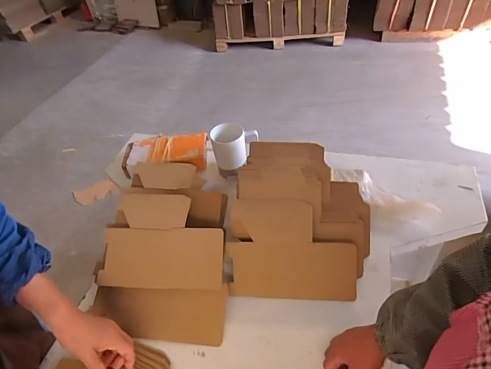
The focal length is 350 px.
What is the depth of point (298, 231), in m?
0.677
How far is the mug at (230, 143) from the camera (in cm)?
91.3
